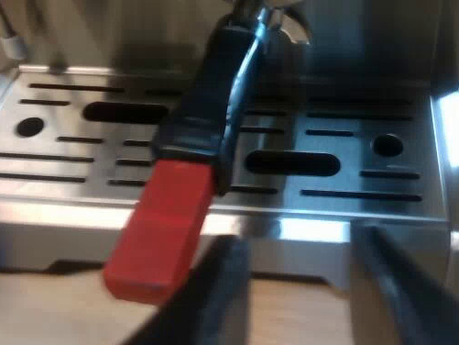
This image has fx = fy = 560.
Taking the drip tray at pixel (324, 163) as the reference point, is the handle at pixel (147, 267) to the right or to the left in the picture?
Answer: left
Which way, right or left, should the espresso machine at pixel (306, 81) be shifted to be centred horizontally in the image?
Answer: left
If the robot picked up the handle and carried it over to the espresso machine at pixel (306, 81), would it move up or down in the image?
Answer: up
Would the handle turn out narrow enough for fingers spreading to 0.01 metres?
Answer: no
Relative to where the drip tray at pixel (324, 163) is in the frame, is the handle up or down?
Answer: down
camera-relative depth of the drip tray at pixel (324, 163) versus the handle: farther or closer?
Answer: farther
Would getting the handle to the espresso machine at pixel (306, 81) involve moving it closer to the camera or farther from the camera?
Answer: farther
